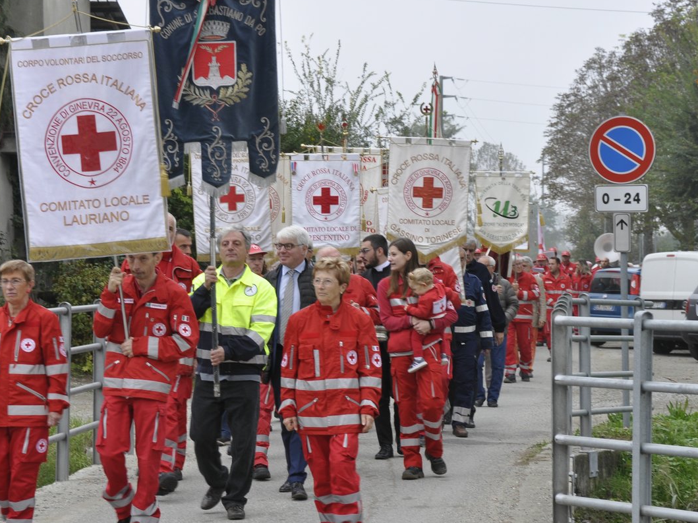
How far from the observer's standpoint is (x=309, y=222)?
56.0 feet

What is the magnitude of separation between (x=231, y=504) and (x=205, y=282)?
157 centimetres

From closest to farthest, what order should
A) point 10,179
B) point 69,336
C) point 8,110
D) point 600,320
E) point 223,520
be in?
point 600,320 < point 223,520 < point 69,336 < point 8,110 < point 10,179

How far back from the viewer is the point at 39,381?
7.33 m

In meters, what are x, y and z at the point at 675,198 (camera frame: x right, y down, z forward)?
(12.27, -2.37, 45.98)

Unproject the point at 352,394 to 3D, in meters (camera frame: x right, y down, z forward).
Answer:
(0.02, 0.82, 7.44)

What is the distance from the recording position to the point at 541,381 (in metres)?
20.0

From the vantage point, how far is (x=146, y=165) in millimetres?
7499

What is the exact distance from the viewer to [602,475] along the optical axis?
397 inches

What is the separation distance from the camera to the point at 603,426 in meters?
11.9

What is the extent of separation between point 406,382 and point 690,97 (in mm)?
37642

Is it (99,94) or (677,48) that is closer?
(99,94)

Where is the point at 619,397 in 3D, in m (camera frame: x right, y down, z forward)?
(2.66, 1.34, 11.95)

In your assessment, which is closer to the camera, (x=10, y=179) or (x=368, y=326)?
(x=368, y=326)

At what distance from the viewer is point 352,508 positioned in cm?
722

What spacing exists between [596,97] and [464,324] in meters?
60.7

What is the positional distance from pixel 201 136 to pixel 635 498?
4.37 metres

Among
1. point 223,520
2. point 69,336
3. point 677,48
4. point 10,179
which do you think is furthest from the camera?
point 677,48

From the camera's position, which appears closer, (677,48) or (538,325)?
(538,325)

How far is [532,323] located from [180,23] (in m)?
11.6

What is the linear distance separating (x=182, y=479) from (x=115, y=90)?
12.8 ft

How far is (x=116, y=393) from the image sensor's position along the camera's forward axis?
7251 millimetres

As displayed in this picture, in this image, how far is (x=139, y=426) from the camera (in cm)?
724
